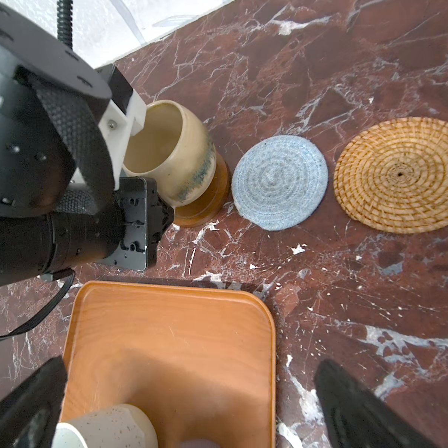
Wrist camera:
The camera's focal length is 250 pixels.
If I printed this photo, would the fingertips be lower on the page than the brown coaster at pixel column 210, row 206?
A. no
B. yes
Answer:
B.
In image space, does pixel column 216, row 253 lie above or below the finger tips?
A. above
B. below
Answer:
A.
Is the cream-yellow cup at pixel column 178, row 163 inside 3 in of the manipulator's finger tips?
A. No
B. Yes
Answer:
A.
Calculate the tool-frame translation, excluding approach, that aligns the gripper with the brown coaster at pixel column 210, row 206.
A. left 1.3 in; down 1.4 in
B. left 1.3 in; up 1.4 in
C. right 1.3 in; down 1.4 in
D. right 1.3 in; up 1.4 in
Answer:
C.
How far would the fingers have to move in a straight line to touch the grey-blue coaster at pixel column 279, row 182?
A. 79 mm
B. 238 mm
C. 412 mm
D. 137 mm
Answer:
B.
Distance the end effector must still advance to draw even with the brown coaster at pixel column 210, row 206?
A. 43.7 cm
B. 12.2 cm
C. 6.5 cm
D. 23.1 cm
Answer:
D.
